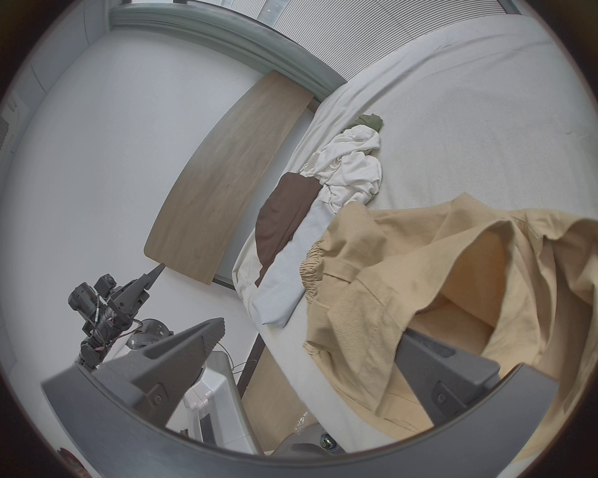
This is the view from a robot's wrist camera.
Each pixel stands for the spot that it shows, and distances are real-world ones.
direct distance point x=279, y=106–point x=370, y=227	114.7 centimeters
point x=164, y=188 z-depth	66.6 centimeters
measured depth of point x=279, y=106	88.2 centimeters
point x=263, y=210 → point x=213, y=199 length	39.5 centimeters
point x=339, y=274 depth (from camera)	13.7 centimeters
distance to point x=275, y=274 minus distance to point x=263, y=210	-15.1 centimeters
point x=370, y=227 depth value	17.0 centimeters
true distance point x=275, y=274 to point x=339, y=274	27.2 centimeters
